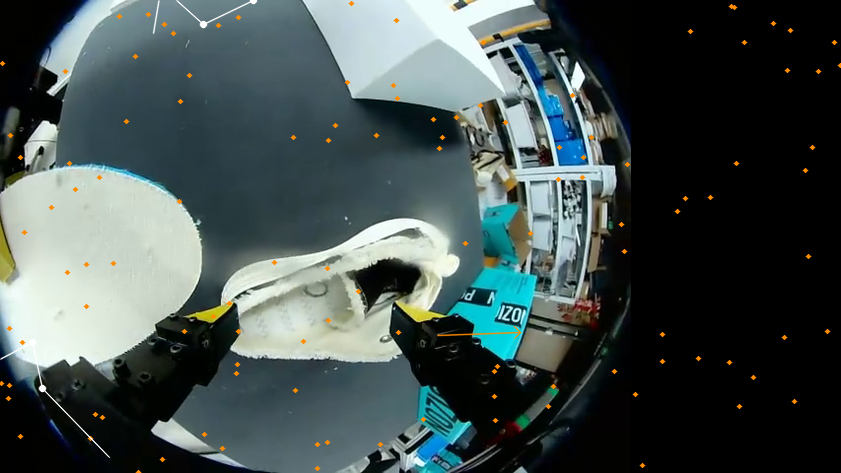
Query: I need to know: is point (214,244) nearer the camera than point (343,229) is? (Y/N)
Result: Y
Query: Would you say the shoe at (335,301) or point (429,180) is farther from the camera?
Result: It's point (429,180).
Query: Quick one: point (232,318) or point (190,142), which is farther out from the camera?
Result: It would be point (190,142).
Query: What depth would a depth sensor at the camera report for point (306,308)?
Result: Roughly 19.5 cm from the viewpoint.
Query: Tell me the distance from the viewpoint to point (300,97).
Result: 19.2 cm.
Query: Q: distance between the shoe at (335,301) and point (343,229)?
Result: They're about 7.6 cm apart.
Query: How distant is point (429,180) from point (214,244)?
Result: I'd say 29.9 cm.
